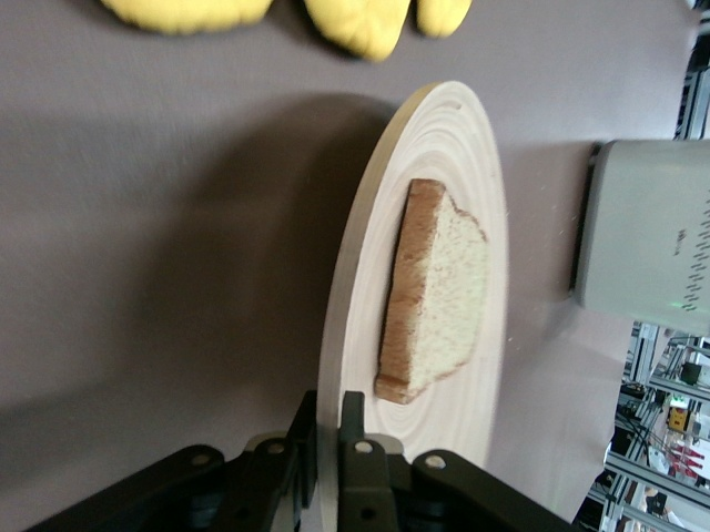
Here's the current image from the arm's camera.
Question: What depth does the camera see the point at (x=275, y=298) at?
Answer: 8.8 inches

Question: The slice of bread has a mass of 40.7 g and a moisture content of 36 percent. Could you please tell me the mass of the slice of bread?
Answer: 40.7 g

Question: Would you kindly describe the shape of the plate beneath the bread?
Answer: The plate is round, though it looks oval from this angle.

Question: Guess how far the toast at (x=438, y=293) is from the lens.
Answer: 9.4 inches

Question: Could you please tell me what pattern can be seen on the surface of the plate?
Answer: Curved wood-grain rings

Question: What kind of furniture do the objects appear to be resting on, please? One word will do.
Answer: Table

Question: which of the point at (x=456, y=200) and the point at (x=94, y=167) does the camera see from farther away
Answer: the point at (x=456, y=200)

